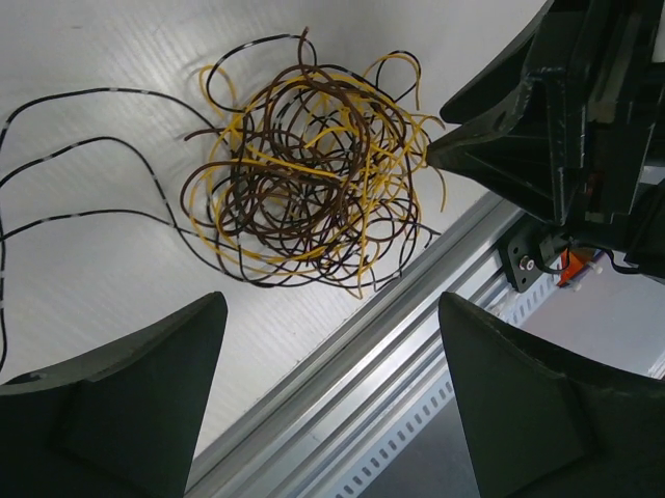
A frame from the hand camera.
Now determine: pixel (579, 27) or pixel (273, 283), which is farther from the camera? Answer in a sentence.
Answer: For pixel (579, 27) versus pixel (273, 283), the deeper object is pixel (273, 283).
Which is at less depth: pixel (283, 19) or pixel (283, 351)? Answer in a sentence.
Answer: When pixel (283, 19) and pixel (283, 351) are compared by distance to the camera, the closer is pixel (283, 19).
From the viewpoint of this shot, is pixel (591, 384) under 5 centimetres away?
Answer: no
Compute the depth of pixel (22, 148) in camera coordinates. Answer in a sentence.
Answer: The distance from the camera to pixel (22, 148) is 17.4 centimetres.
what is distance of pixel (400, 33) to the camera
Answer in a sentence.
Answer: From the viewpoint of this photo, pixel (400, 33) is 24.1 centimetres away.
